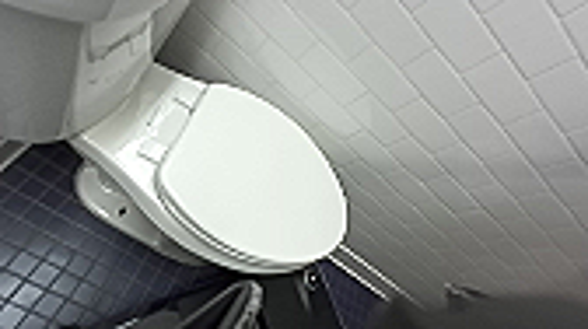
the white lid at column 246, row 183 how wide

Around 0.413 metres, I'd say.

